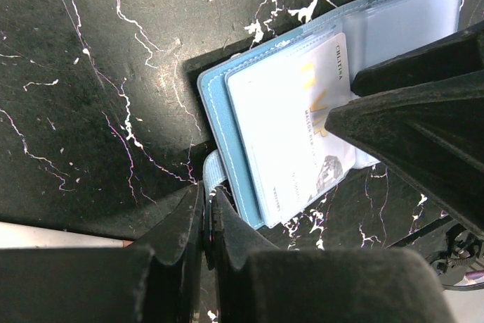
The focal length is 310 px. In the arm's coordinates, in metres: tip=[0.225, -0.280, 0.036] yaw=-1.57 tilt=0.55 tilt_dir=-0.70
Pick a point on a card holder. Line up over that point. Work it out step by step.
Card holder: pixel (404, 17)
Going straight down, the gripper lands at: (194, 174)
Gap right in the image ~ 0.106 m
Gap up in the image ~ 0.078 m
Image right, in the arm's axes = (cos(yaw), sin(yaw)) = (cos(-1.57), sin(-1.57)) = (0.001, -1.000)
Image up, in the arm's axes = (-sin(yaw), cos(yaw)) = (1.000, 0.001)
Move = gap right * image right + gap up * image up = 0.106 * (0.001, -1.000) + 0.078 * (1.000, 0.001) = (0.078, -0.106) m
Target = tip + move = (0.225, -0.280) + (0.078, -0.106) = (0.303, -0.386) m
Distance to move = sqrt(0.078**2 + (-0.106)**2) = 0.132 m
Lined up before the move (within 0.02 m)? 0.132 >= 0.02, so no
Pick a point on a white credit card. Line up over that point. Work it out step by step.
White credit card: pixel (290, 87)
Going straight down, the gripper lands at: (194, 174)
Gap right in the image ~ 0.044 m
Gap up in the image ~ 0.047 m
Image right, in the arm's axes = (cos(yaw), sin(yaw)) = (cos(-1.57), sin(-1.57)) = (0.001, -1.000)
Image up, in the arm's axes = (-sin(yaw), cos(yaw)) = (1.000, 0.001)
Move = gap right * image right + gap up * image up = 0.044 * (0.001, -1.000) + 0.047 * (1.000, 0.001) = (0.047, -0.044) m
Target = tip + move = (0.225, -0.280) + (0.047, -0.044) = (0.272, -0.324) m
Distance to move = sqrt(0.047**2 + (-0.044)**2) = 0.064 m
Lined up before the move (within 0.02 m)? 0.064 >= 0.02, so no
